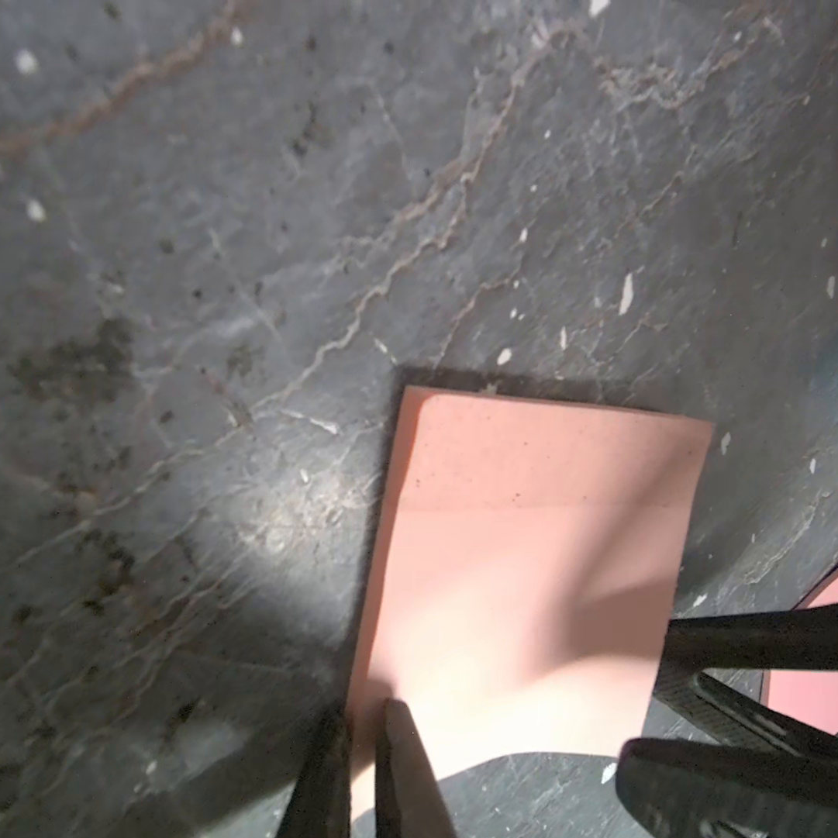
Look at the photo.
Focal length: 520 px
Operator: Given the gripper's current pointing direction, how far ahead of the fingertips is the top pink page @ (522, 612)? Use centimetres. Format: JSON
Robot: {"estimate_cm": 1.6}
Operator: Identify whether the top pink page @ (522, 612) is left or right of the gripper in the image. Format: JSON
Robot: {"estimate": "right"}
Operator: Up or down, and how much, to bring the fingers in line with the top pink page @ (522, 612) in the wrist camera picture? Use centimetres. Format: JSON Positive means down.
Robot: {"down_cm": -1.4}
